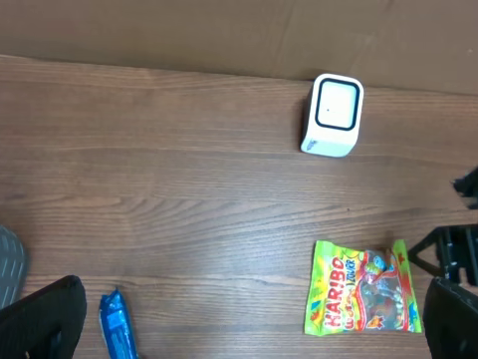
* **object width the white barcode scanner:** 9.2 cm.
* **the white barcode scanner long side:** 13.8 cm.
